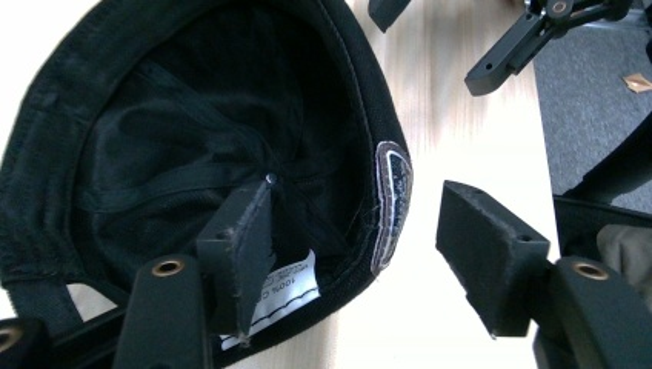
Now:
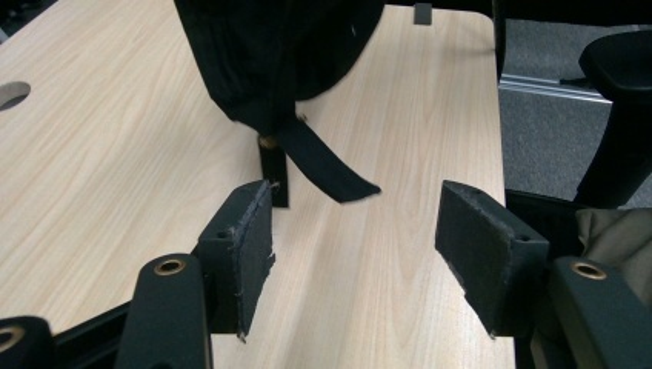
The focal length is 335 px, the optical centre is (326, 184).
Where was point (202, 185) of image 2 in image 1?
hidden
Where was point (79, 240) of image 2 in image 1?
out of view
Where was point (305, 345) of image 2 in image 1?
out of view
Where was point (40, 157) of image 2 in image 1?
out of view
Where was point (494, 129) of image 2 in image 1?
[541, 189]
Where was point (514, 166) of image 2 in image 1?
hidden
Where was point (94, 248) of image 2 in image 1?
out of view
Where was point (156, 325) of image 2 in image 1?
on the gripper
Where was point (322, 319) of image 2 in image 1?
out of view
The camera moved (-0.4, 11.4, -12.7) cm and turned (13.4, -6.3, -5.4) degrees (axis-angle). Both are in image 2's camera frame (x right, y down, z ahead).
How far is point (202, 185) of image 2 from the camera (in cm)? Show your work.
Same point in image 1: hidden, so can't triangulate
Depth ≈ 28.7 cm
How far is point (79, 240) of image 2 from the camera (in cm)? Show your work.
Same point in image 1: out of view, so can't triangulate
Depth ≈ 26.2 cm
